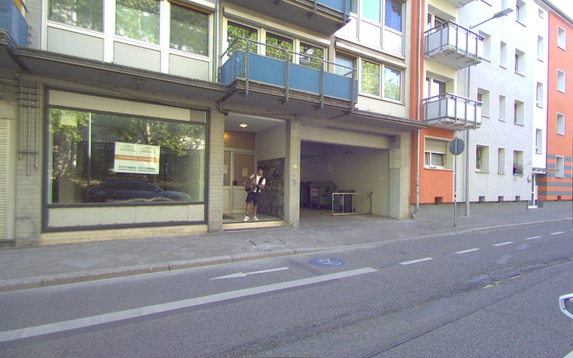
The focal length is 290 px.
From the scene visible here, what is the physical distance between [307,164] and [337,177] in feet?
9.43

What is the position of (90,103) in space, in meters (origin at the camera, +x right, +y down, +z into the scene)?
(-4.61, -1.75, 6.85)

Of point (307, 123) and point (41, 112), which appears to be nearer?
point (41, 112)

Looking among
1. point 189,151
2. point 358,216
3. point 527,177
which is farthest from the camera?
point 527,177

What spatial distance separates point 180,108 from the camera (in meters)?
7.88

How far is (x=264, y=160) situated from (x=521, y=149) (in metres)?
16.0

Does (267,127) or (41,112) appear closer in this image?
(41,112)

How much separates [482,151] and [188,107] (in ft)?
48.7

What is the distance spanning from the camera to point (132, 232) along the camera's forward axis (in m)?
7.28

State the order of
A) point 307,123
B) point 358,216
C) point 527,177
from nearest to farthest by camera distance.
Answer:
point 307,123
point 358,216
point 527,177

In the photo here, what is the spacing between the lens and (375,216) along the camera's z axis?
11.8 metres

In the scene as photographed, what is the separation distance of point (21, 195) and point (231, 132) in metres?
6.36

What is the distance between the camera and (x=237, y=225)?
886 centimetres

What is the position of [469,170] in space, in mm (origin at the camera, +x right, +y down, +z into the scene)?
(8922, -499, 14481)

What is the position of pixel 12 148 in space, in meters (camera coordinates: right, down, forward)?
(-5.70, -0.65, 6.07)

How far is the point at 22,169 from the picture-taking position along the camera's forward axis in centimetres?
616

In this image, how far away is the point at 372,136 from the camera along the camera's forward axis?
1210 cm

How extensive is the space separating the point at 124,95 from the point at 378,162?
33.2 feet

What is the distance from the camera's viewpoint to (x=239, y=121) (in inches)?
386

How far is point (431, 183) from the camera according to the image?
12.9 meters

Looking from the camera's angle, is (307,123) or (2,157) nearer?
(2,157)

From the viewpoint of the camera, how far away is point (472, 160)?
47.9 ft

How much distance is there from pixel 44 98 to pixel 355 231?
27.6 feet
